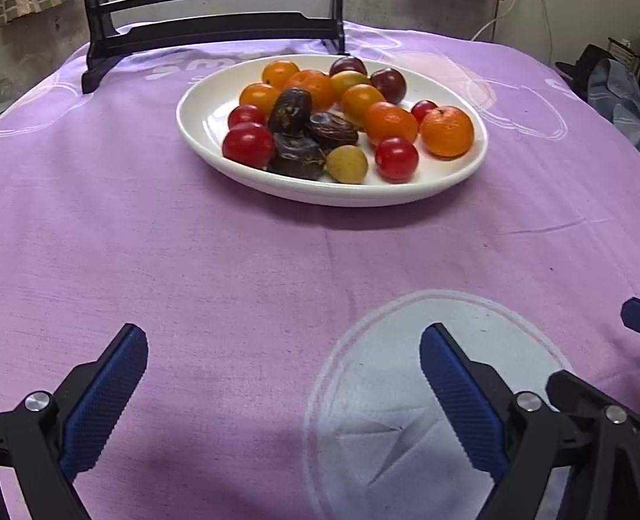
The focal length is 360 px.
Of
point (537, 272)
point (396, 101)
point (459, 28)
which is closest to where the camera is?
point (537, 272)

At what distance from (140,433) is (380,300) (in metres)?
0.13

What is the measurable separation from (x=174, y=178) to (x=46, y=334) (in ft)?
0.47

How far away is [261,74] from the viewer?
325 mm

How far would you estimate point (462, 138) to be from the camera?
24.4 cm

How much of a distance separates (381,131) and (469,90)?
0.23m

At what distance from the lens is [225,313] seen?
17.2cm

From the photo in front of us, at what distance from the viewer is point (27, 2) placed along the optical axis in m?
0.51

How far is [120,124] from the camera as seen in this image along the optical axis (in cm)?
28.0

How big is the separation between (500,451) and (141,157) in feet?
0.96

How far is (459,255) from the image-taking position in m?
0.21

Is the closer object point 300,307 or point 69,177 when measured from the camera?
point 300,307

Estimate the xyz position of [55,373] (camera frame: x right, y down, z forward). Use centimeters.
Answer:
(-12.9, 6.0, 13.4)

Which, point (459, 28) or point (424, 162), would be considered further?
point (459, 28)

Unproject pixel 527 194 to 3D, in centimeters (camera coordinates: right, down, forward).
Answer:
(17.7, -5.1, 26.0)

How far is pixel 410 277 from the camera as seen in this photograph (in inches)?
7.72

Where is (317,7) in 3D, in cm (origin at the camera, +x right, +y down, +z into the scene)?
(1.3, -76.2, 87.9)

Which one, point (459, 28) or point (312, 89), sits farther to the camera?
point (459, 28)

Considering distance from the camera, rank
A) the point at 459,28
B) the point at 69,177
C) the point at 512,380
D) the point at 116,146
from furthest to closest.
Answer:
the point at 459,28 → the point at 116,146 → the point at 69,177 → the point at 512,380

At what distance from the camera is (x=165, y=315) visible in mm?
167

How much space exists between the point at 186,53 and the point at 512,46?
112.7 centimetres

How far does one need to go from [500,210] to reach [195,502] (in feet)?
0.86

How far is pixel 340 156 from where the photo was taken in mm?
219
